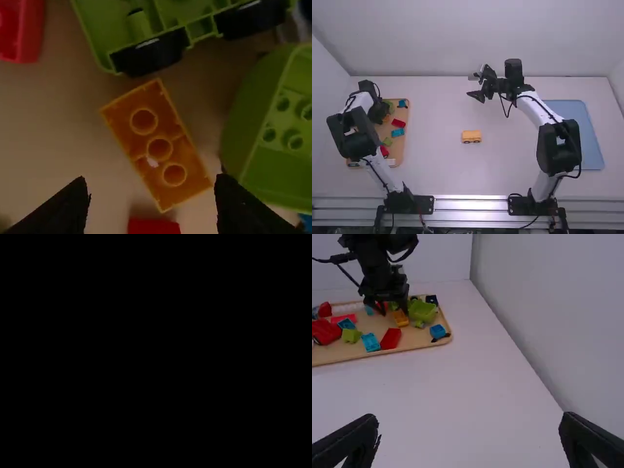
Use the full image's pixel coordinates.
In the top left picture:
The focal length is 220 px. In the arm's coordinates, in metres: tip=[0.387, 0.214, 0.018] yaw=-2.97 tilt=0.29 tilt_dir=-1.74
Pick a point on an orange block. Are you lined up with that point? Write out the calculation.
Orange block: at (160, 165)
Spot straight below the gripper: (148, 166)
Gap right in the picture ≈ 0.006 m
Gap up in the picture ≈ 0.001 m
Picture right, in the arm's axes = (cos(yaw), sin(yaw)) = (cos(-2.97), sin(-2.97)) = (-0.985, -0.171)
Picture up, in the arm's axes = (-sin(yaw), cos(yaw)) = (0.171, -0.985)
Move = gap right * picture right + gap up * picture up = 0.006 * (-0.985, -0.171) + 0.001 * (0.171, -0.985) = (-0.006, -0.002) m
Target = tip + move = (0.387, 0.214) + (-0.006, -0.002) = (0.381, 0.212) m
Length of the move = sqrt((-0.006)^2 + (-0.002)^2) = 0.006 m
Lined up (within 0.02 m)? 0.006 < 0.02, so yes
